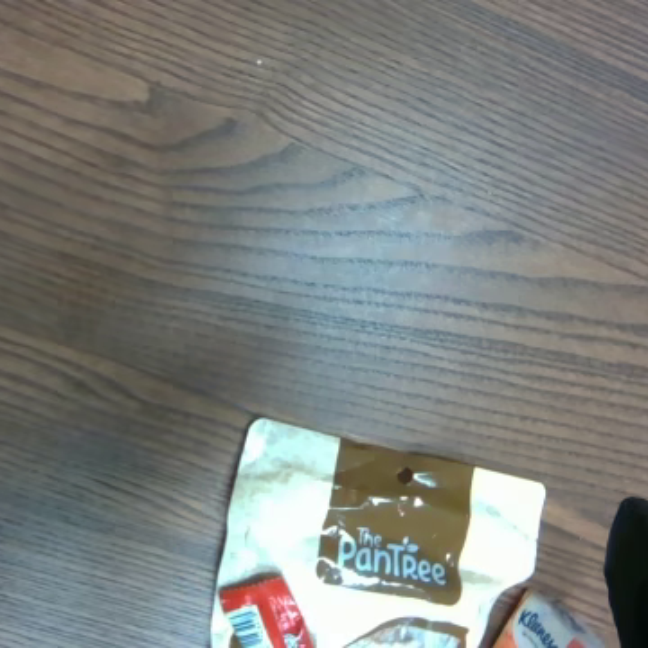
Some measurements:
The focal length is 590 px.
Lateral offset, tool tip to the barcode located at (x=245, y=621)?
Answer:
It's 0.8 inches to the left.
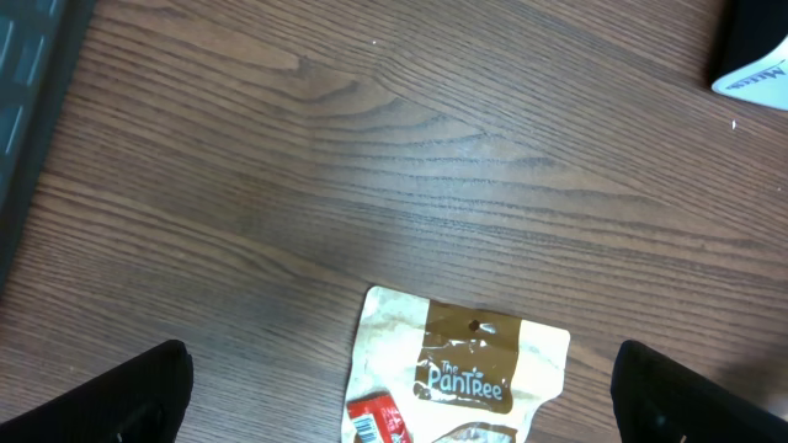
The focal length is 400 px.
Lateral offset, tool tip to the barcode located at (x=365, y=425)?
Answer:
It's 0.8 inches to the left.
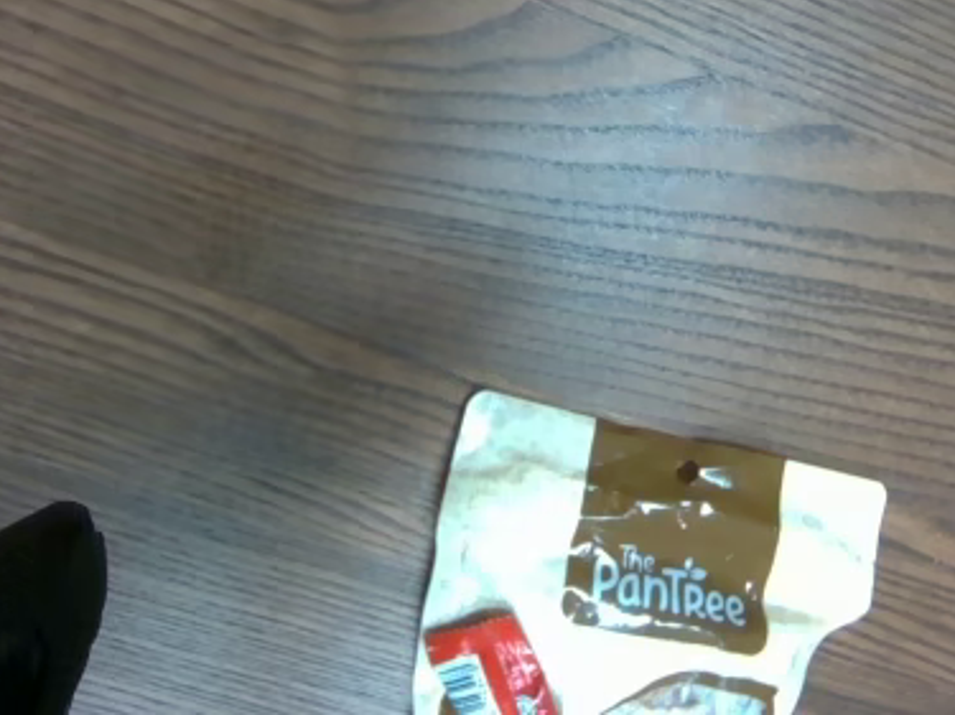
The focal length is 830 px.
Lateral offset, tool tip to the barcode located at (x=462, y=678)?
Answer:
It's 0.8 inches to the left.
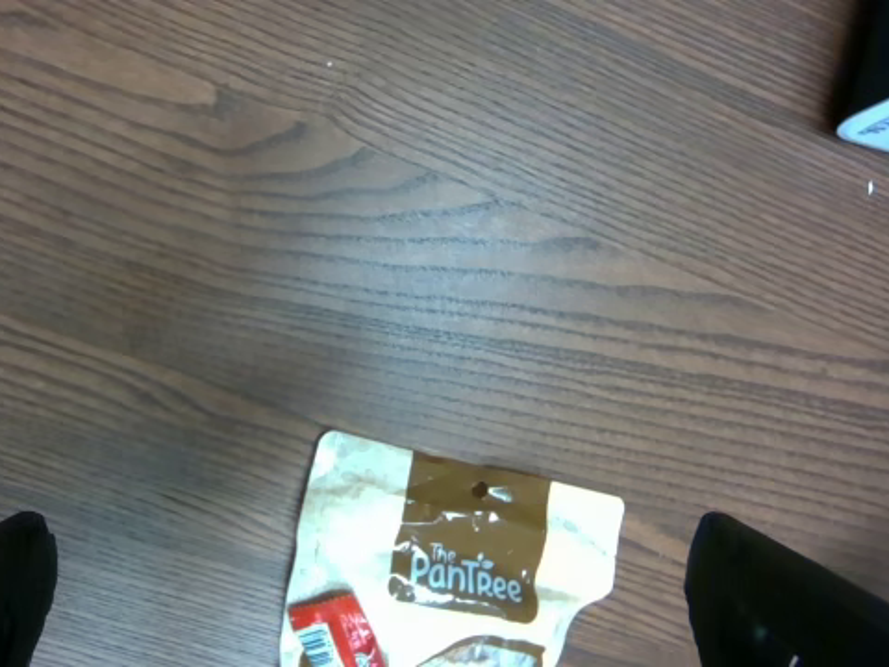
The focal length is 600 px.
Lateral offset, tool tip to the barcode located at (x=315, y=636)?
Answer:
It's 0.8 inches to the left.
